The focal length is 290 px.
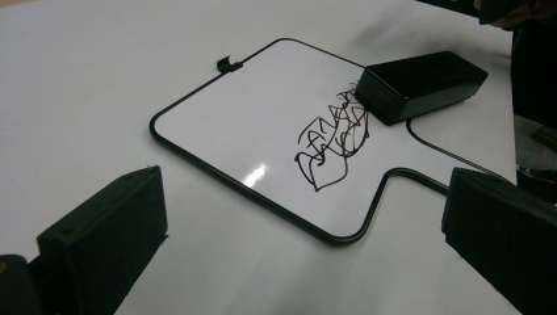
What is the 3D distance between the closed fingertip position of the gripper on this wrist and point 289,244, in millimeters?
60

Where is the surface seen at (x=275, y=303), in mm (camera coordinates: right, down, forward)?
(-2, 70, 137)

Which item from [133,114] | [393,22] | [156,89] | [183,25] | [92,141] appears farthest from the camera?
[393,22]

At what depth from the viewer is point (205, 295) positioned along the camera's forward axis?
0.135 metres

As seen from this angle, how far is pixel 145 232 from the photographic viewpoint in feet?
0.246

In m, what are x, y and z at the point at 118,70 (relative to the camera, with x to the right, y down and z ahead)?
(-0.139, -0.076, 0.247)

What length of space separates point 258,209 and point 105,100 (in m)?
0.150

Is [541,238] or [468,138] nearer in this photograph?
[541,238]

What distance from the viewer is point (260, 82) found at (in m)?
0.253

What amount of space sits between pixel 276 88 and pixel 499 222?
0.203m

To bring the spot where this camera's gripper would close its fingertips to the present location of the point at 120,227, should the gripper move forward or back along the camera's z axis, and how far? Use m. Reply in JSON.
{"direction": "back", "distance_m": 0.048}

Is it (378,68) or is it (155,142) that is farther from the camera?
(378,68)

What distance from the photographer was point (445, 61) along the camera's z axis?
0.264 metres

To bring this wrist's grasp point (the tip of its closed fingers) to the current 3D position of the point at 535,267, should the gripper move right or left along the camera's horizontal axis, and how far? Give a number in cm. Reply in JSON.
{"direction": "right", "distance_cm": 4.8}

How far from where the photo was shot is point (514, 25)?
302 millimetres

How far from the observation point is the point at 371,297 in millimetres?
144

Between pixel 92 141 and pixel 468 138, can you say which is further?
pixel 468 138

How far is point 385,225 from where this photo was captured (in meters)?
0.174

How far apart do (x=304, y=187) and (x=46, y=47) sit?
0.873 feet

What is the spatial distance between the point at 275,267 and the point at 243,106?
0.128 metres

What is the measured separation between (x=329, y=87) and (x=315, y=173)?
0.351ft

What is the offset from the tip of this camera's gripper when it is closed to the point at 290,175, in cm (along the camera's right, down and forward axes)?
(-0.2, 0.4, 7.3)

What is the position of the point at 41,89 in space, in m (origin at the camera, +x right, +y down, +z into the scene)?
(-0.183, -0.052, 0.218)

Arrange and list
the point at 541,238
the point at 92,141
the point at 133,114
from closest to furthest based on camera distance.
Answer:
the point at 541,238 < the point at 92,141 < the point at 133,114

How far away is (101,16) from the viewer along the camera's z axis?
0.307 meters

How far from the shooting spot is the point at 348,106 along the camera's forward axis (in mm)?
245

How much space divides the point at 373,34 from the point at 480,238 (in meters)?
0.344
